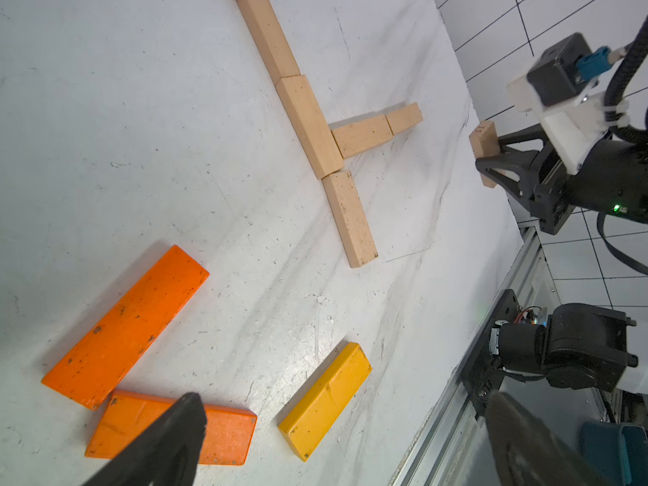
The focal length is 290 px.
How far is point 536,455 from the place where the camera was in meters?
0.067

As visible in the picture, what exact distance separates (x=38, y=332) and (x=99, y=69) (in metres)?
0.152

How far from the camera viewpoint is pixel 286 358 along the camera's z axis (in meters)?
0.239

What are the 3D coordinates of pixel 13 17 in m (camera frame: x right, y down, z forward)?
(-0.175, -0.120, 0.174)

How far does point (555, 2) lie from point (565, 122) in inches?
15.29

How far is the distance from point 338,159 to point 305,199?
0.168 feet

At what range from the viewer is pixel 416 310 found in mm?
344

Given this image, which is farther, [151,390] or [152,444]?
[151,390]

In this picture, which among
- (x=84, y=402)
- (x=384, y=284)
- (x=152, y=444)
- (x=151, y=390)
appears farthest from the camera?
(x=384, y=284)

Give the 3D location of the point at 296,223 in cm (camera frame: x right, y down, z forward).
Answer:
(-2.3, -1.6, 26.3)

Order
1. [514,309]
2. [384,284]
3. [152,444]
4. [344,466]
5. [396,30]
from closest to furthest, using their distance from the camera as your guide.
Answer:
[152,444] < [344,466] < [384,284] < [396,30] < [514,309]

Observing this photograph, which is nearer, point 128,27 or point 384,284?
point 128,27

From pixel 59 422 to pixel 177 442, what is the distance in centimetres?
13.1

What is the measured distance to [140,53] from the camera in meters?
0.209

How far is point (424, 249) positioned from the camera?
0.370 m

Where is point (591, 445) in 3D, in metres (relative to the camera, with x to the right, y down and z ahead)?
(0.507, 0.360, 0.531)

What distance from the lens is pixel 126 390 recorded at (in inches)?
7.04

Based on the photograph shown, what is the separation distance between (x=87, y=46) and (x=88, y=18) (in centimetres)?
1.8

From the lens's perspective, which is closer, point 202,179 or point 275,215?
point 202,179

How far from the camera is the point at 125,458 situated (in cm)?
7.1

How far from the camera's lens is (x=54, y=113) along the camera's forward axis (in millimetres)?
179

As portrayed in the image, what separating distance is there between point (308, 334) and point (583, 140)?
270mm

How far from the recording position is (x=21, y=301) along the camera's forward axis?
0.161 metres
